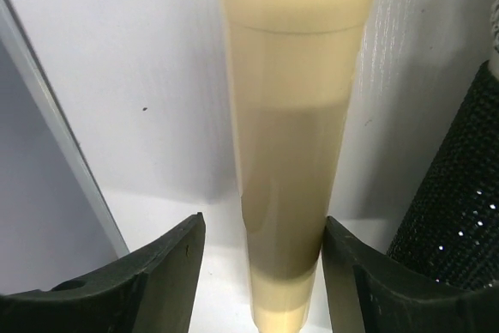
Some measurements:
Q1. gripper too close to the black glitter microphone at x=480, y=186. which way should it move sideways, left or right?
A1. left

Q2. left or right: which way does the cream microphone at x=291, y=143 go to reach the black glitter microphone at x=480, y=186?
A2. right

